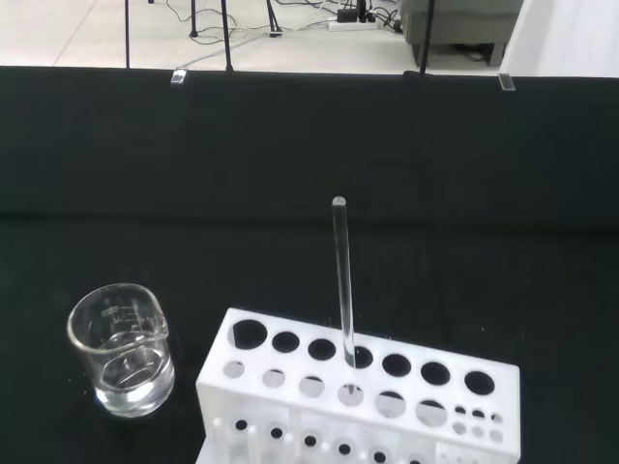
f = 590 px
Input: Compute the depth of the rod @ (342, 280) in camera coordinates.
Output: 14.6 in.
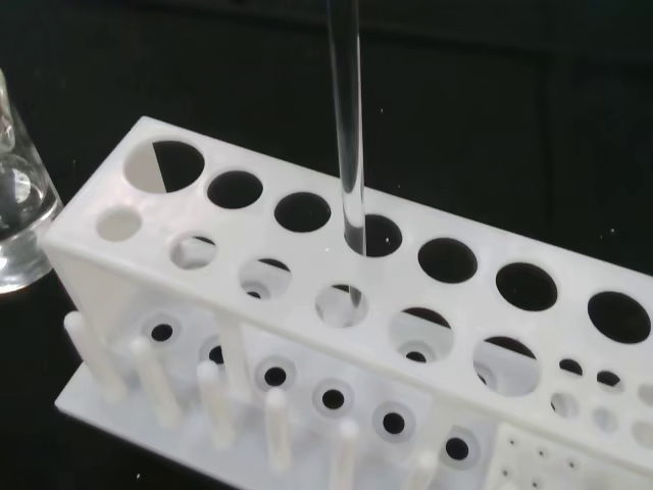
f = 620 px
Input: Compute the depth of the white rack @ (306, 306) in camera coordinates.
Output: 8.2 in.
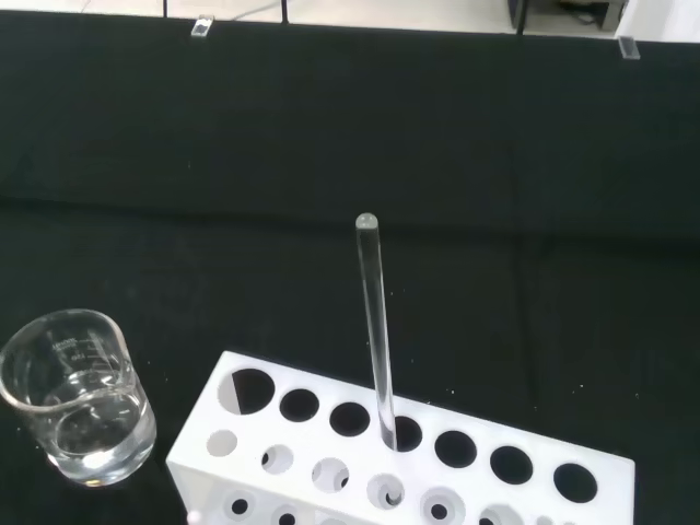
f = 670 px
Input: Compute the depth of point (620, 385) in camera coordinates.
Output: 18.5 in.
